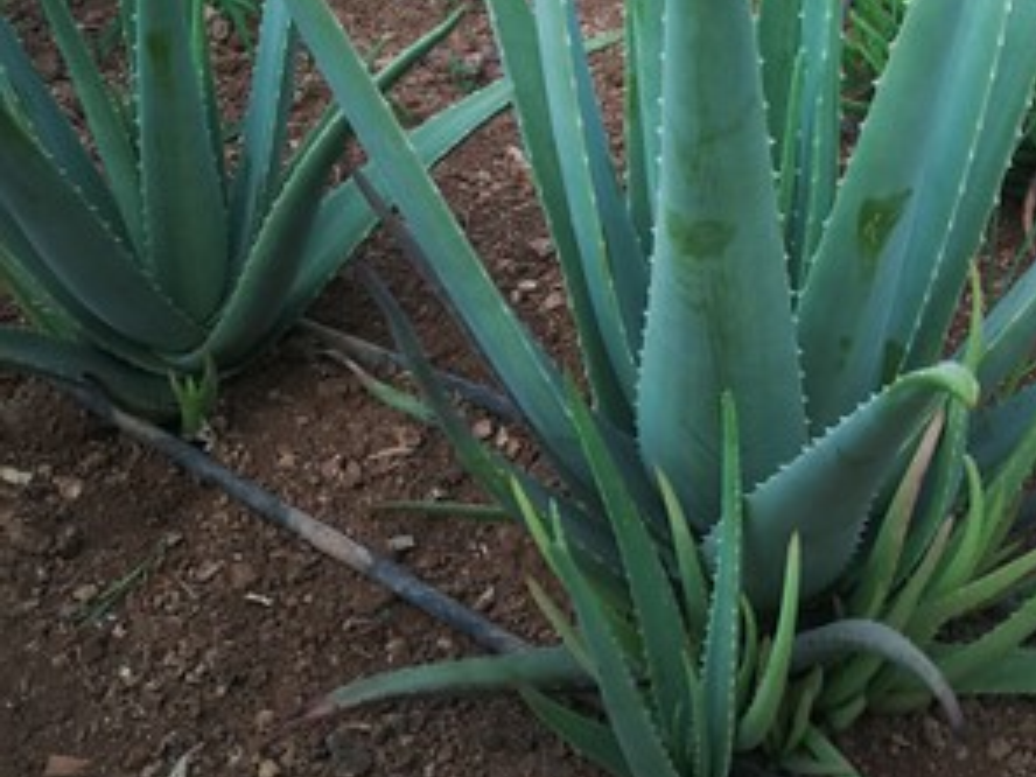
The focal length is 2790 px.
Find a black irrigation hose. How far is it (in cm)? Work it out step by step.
Position in the image: (299, 523)
Endpoints: (61, 386), (516, 645)
Span in the image = √((516 − 61)² + (645 − 386)²) = 524 px
Actual span ≈ 29.5 cm
Depth = focal length × actual span ÷ span in the image = 2790 × 29.5 ÷ 524 = 157.1 cm
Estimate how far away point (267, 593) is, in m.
1.576
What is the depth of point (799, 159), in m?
1.388
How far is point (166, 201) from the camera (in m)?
1.591
